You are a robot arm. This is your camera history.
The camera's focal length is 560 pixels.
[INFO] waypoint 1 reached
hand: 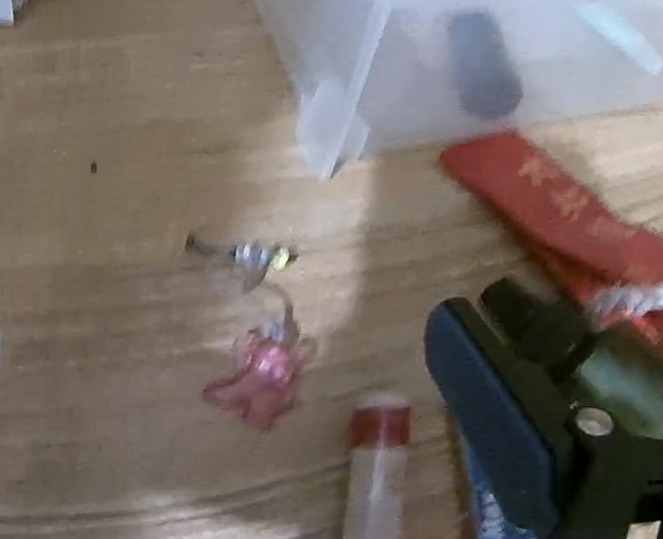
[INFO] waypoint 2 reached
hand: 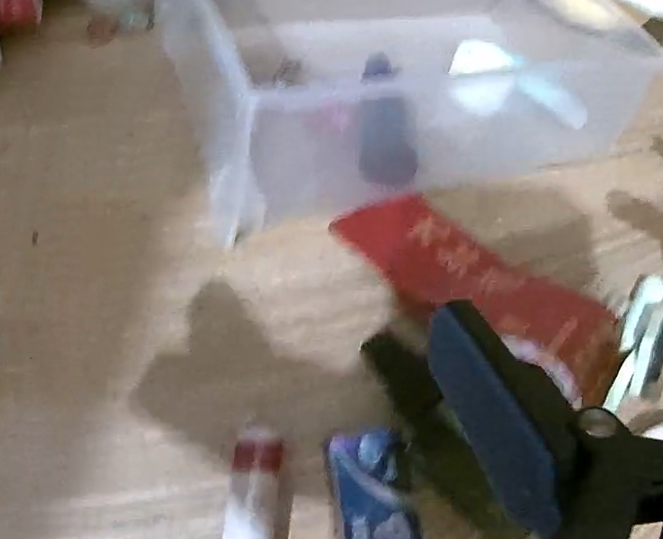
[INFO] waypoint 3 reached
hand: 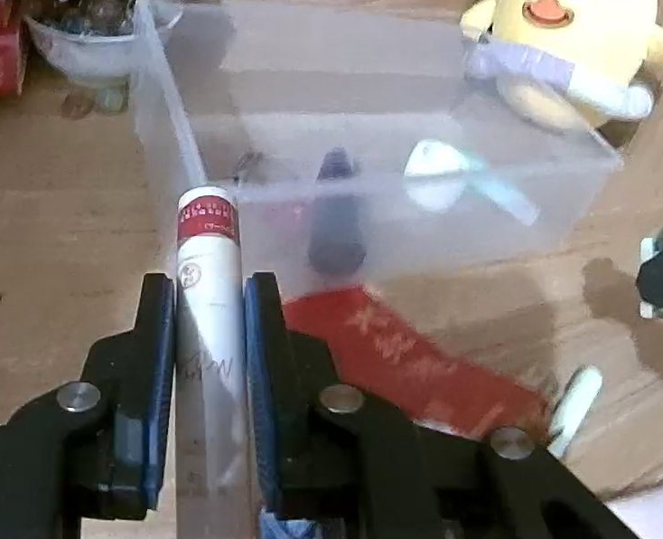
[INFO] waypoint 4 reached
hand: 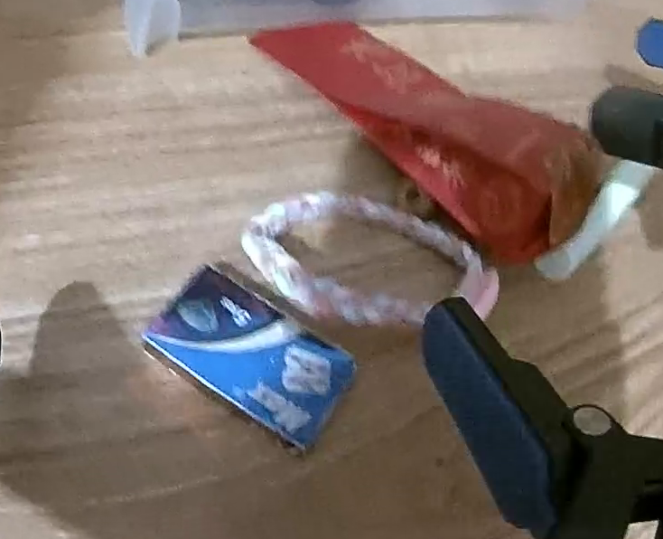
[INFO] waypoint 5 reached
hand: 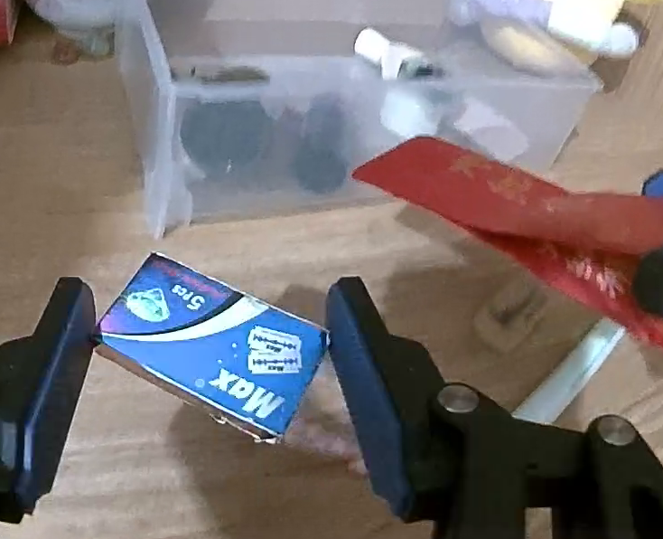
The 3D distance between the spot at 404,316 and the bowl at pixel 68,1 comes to 0.266m.
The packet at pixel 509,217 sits 0.163m from the camera.
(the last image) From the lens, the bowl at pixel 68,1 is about 0.281m away.
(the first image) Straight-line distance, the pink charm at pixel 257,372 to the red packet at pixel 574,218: 0.128m.
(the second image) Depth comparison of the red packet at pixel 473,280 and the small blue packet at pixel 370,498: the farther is the red packet.
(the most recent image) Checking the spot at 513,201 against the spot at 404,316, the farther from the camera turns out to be the spot at 404,316.
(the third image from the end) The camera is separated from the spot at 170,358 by 0.096m.
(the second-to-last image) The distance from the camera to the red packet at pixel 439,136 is 0.156m.
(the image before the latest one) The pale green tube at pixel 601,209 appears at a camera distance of 0.179m.
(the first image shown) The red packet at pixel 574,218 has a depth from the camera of 0.197m.
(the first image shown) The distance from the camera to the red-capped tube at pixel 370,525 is 0.130m.
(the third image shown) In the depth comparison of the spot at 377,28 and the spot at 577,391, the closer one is the spot at 577,391.
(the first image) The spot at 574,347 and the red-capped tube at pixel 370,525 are 0.074m apart.
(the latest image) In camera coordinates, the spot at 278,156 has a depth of 0.232m.
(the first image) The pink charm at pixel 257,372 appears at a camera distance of 0.157m.
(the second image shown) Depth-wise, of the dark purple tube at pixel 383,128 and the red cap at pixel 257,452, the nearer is the red cap.
